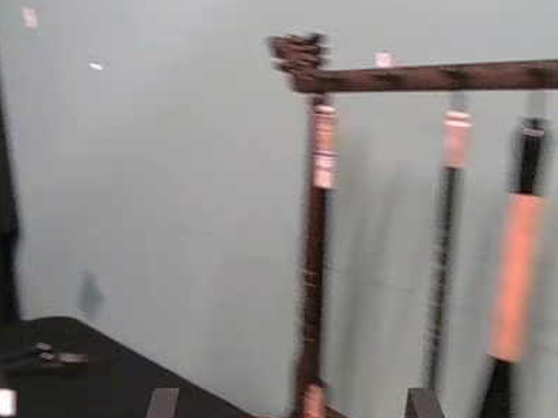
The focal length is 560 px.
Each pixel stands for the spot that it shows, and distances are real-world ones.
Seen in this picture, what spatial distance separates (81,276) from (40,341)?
115 mm

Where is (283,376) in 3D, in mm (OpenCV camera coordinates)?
(5, 172, 571)

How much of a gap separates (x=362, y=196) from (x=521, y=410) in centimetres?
20.6

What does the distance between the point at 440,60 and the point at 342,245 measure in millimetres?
177

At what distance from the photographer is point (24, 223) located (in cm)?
95.2

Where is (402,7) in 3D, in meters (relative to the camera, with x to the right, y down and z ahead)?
(0.096, -0.158, 0.446)

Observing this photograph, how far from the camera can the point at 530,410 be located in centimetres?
40.2

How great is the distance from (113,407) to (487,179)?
45.1cm

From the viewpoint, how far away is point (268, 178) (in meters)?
0.56

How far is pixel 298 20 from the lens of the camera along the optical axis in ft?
1.69

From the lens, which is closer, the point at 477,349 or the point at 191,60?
the point at 477,349

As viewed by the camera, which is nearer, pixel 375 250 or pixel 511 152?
pixel 511 152

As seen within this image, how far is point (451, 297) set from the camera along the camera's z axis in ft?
1.43

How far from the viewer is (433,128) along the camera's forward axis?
435 millimetres

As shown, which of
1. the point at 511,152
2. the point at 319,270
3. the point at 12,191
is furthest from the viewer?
the point at 12,191

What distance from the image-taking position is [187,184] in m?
0.65

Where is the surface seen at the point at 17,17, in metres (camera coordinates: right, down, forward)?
(-0.413, -0.302, 0.882)

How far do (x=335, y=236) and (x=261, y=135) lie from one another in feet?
0.43

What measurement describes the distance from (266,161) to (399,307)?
7.70 inches

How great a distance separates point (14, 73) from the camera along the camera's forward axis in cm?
91.3

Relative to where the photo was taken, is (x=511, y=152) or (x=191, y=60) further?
(x=191, y=60)

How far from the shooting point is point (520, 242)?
266 mm

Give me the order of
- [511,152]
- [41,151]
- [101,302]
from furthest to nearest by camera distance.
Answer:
[41,151]
[101,302]
[511,152]
